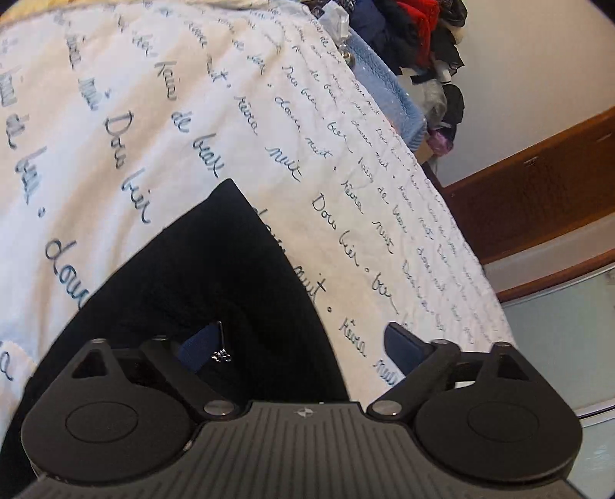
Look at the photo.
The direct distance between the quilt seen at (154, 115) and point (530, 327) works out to 167.5 centimetres.
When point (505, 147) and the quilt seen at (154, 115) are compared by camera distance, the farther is point (505, 147).
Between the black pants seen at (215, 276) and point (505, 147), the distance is 256.2 centimetres.
